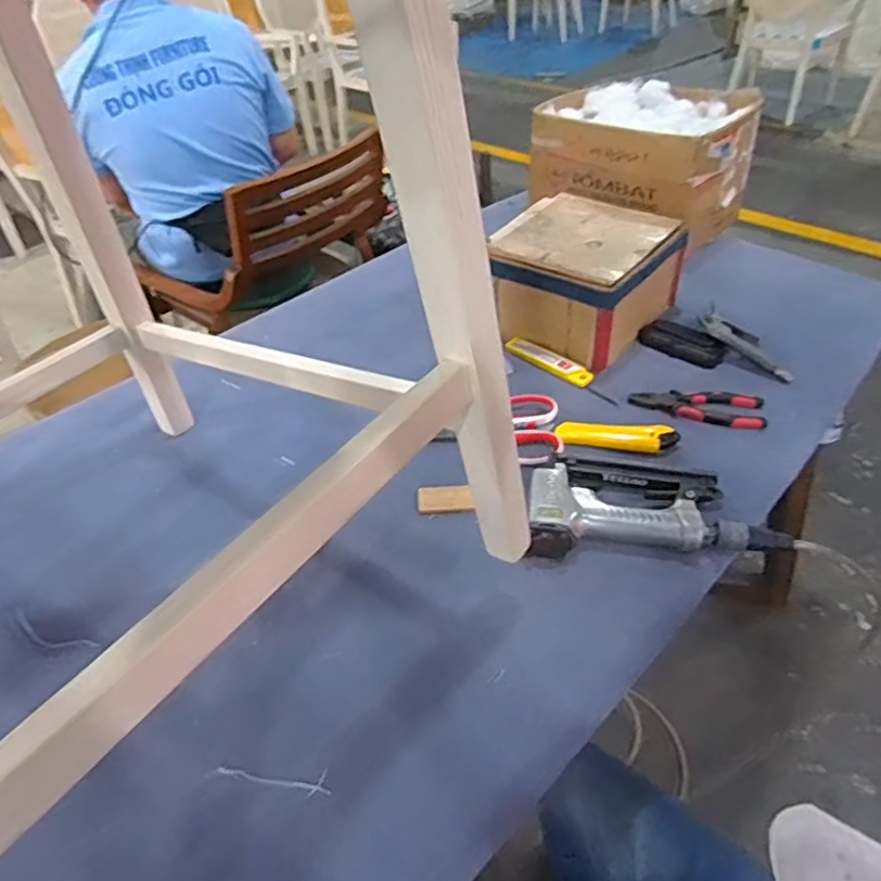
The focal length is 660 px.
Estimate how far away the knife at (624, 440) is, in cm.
75.7
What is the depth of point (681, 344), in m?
0.87
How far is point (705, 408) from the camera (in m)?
0.79
